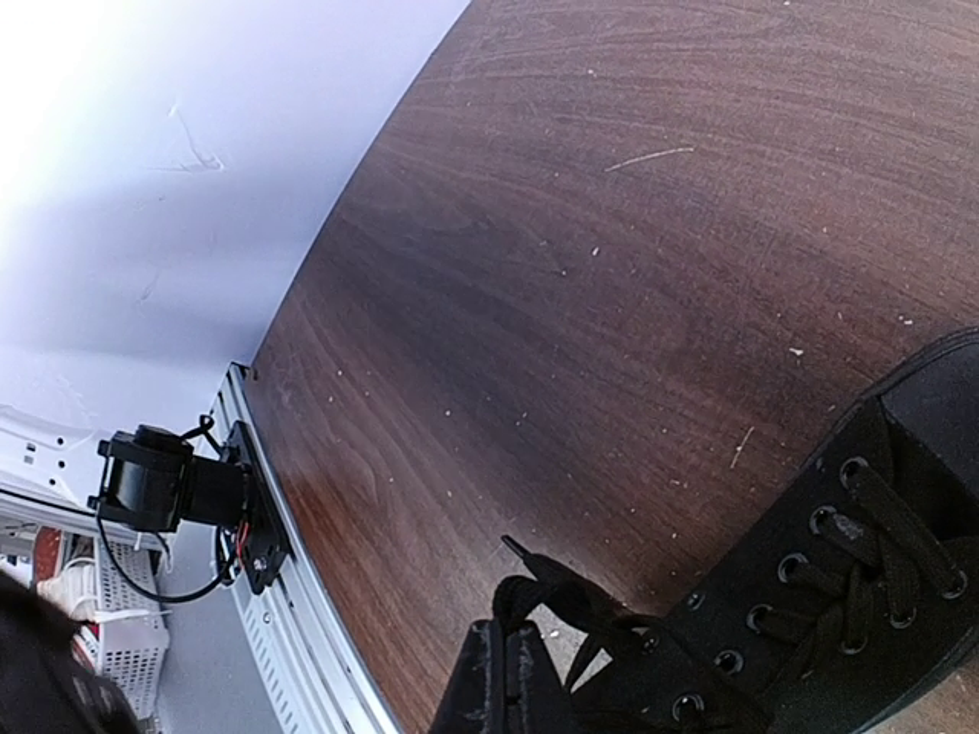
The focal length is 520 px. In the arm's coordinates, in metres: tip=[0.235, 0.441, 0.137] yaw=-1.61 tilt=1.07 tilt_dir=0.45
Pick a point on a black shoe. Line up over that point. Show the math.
Black shoe: pixel (837, 612)
Spot straight below the gripper: (663, 620)
Gap right in the picture ≈ 0.054 m
Gap up in the picture ≈ -0.004 m
Picture right, in the arm's axes = (cos(yaw), sin(yaw)) = (cos(-1.61), sin(-1.61)) = (-0.039, -0.999)
Picture up, in the arm's axes = (-sin(yaw), cos(yaw)) = (0.999, -0.039)
Move = gap right × picture right + gap up × picture up = 0.054 × (-0.039, -0.999) + (-0.004) × (0.999, -0.039) = (-0.006, -0.054) m
Goal = tip + move = (0.235, 0.441) + (-0.006, -0.054) = (0.229, 0.387) m
Length of the move = √((-0.006)² + (-0.054)²) = 0.054 m
Lined up before moving (within 0.02 m)? 0.054 ≥ 0.02, so no
